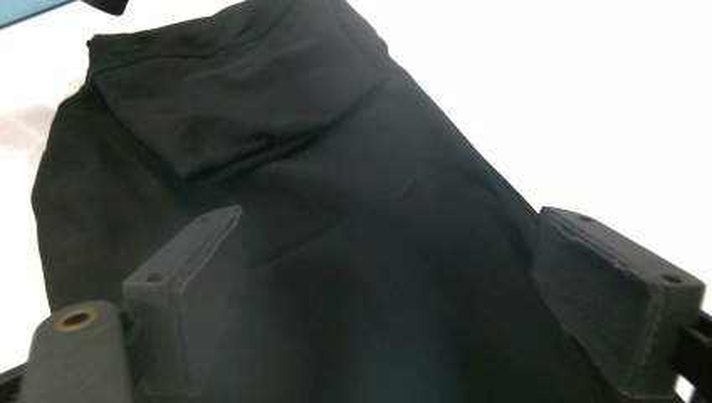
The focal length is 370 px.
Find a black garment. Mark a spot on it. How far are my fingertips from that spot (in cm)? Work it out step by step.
Where the fingertips would meet: at (384, 222), depth ≈ 11.2 cm
Black garment: at (252, 108), depth ≈ 21.3 cm
Forward = object depth - fingertip depth = 21.3 - 11.2 = 10.1 cm
Right of the fingertips ≈ -6.9 cm
Down from the fingertips ≈ -6.1 cm
Total distance = √(forward² + right² + down²) = √(10.1² + (-6.9)² + (-6.1)²) = 13.7 cm
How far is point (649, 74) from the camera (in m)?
0.222
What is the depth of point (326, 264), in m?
0.159
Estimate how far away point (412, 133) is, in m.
0.201
